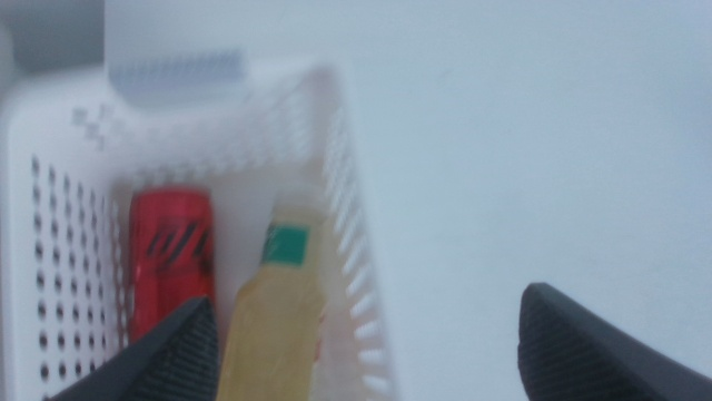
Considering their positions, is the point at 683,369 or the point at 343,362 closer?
the point at 683,369

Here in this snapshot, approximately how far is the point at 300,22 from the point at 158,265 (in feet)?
0.83

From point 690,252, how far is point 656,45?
196 millimetres

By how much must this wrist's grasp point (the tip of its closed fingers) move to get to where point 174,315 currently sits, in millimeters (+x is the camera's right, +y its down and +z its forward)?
(-42, -5, -15)

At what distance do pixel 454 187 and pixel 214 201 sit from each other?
192mm

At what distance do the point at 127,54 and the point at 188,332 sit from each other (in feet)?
1.33

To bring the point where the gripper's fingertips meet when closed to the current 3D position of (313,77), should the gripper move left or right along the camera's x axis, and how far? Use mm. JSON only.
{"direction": "left", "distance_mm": 31}

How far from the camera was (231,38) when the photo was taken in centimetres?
44.8

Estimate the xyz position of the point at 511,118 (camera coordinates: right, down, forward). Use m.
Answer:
(0.130, -0.073, 0.439)

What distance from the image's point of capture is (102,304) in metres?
0.33

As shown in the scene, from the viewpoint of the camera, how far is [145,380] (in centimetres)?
8.2

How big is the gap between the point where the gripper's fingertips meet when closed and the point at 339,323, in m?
0.26

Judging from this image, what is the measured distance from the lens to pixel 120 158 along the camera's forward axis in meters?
0.33

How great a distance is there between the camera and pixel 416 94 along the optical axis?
0.44 metres

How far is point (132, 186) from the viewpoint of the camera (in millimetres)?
368

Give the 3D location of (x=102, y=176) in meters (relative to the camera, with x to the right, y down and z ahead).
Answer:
(-0.174, -0.018, 0.341)

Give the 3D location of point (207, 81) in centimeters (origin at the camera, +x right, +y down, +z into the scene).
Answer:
(-8.4, -6.6, 27.5)

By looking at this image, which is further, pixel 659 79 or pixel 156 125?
pixel 659 79

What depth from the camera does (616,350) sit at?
0.09 meters

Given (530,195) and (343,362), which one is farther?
(530,195)

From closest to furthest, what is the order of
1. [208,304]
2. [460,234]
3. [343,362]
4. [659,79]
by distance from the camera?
1. [208,304]
2. [343,362]
3. [460,234]
4. [659,79]

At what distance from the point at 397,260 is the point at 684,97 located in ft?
0.99

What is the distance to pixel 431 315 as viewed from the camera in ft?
1.26

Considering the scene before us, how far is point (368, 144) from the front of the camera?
42.4 centimetres

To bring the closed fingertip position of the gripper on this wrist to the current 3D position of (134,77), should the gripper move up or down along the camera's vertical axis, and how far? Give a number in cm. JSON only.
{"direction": "up", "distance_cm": 9.6}

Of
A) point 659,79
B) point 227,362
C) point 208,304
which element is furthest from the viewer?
point 659,79

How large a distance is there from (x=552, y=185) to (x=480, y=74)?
0.12 metres
